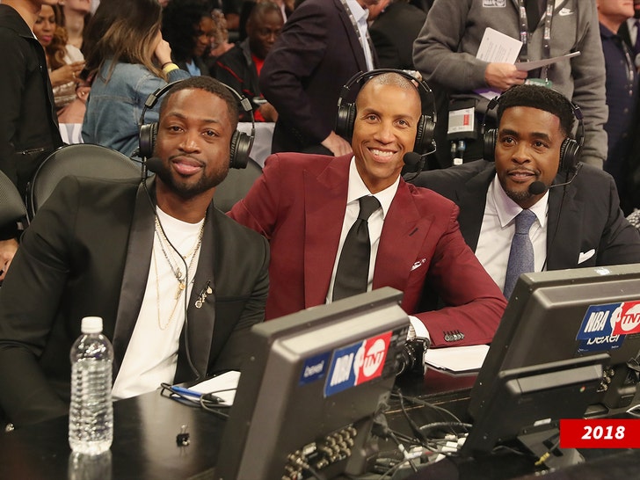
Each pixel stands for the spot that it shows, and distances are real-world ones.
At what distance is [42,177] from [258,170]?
881 millimetres

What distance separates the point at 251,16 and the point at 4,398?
404cm

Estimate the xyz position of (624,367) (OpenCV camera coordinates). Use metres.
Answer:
(0.67, 0.28, 2.04)

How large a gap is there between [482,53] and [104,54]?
62.8 inches

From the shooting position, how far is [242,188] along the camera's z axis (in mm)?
3379

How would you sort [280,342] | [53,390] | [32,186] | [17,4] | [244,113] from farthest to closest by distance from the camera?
1. [244,113]
2. [17,4]
3. [32,186]
4. [53,390]
5. [280,342]

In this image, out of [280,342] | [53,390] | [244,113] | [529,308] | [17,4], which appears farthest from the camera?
[244,113]

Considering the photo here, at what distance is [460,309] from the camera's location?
2.71 meters

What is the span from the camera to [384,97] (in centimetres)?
299

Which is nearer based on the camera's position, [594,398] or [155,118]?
[594,398]

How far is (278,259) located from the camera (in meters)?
2.90

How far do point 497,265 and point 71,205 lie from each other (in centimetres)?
152

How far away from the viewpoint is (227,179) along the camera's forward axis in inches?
132

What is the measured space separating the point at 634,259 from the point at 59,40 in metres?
2.93

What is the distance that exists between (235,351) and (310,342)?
1151mm

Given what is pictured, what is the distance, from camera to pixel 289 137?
13.3ft

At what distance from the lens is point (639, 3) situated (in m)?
5.68

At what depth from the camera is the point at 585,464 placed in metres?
1.81

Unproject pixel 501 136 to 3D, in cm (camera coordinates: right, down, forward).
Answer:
(64, -36, 324)

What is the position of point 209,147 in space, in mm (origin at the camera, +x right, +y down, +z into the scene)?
(-305, -257, 2561)

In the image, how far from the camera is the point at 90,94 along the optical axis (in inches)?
152

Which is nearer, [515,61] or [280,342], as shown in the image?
[280,342]

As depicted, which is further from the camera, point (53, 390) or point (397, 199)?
point (397, 199)
